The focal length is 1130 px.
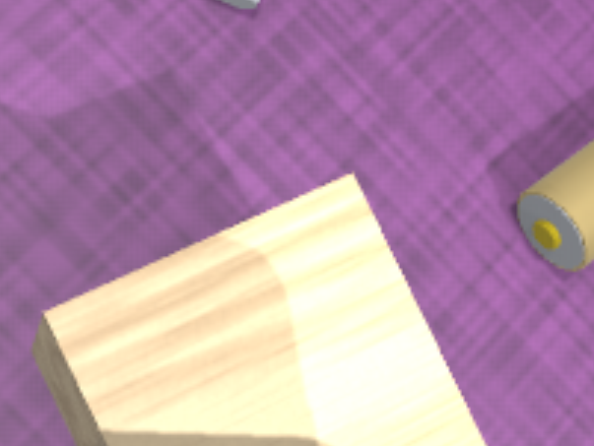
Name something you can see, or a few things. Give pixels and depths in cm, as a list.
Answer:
- block [261,406]: 12.0 cm

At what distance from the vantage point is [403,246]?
170mm

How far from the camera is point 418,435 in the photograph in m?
0.12

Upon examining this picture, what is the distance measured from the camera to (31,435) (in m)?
0.15

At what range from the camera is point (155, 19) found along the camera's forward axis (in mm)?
167

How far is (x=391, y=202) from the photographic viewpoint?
171 millimetres
